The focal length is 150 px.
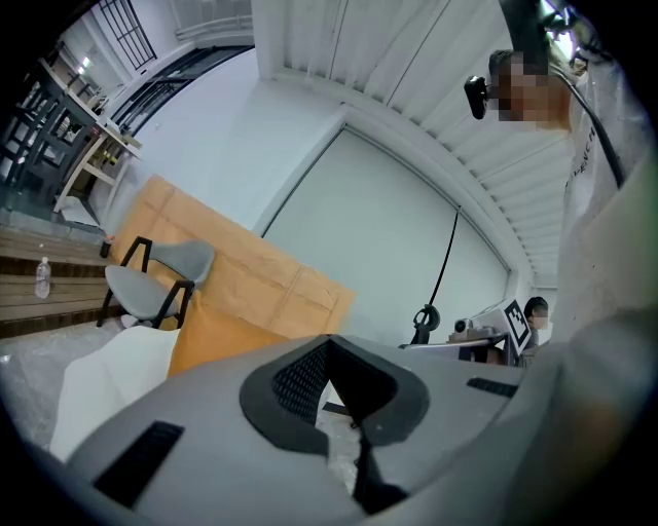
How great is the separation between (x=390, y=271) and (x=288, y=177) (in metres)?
1.159

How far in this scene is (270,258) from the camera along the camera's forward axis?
0.958m

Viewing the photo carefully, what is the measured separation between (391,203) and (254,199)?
1218mm

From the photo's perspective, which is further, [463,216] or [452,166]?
[463,216]

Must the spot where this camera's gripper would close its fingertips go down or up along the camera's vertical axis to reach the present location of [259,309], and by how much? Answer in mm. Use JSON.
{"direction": "down", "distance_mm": 260}

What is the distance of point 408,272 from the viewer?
1367 millimetres

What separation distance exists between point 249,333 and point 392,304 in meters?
1.242

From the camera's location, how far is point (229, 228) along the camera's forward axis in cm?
91.9

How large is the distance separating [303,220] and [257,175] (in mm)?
510

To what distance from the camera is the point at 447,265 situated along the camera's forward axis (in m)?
1.460

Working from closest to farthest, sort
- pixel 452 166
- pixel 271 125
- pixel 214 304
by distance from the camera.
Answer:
pixel 214 304 < pixel 271 125 < pixel 452 166

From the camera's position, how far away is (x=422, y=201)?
4.837ft

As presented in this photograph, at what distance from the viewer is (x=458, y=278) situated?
4.841 ft

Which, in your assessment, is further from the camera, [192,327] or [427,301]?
[427,301]

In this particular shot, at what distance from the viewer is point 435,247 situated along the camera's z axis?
1449 mm

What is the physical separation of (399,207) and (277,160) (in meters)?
1.193

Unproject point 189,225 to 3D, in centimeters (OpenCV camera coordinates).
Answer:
(-95.6, -24.6, 85.6)

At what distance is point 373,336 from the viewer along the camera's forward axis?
1.259 metres

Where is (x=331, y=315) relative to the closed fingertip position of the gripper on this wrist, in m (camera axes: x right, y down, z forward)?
(0.022, 0.315, 0.886)

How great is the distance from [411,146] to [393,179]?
17.06 inches

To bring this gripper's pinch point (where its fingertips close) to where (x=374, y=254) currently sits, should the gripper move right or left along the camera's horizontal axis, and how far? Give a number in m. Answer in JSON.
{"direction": "right", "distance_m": 0.410}

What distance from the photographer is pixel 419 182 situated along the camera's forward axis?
4.932 ft

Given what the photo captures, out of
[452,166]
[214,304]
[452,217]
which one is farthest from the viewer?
[452,217]

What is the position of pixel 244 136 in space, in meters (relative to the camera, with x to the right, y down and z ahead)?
(-0.724, -1.094, 1.040)

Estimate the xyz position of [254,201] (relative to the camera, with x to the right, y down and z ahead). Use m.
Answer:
(-0.518, -0.422, 1.009)

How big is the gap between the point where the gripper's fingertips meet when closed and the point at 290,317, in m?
0.928

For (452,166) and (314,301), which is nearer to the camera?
(314,301)
